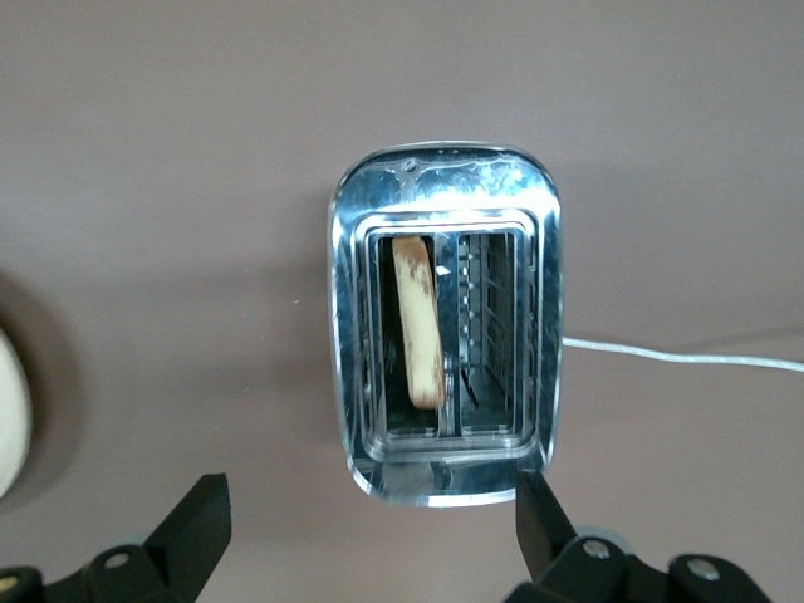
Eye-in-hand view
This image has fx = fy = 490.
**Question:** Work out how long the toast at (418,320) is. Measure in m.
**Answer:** 0.109 meters

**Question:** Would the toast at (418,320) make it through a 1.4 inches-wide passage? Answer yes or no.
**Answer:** yes

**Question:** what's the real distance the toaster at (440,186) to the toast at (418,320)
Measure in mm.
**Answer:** 85 millimeters

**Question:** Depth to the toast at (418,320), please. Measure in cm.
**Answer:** 29.4 centimeters

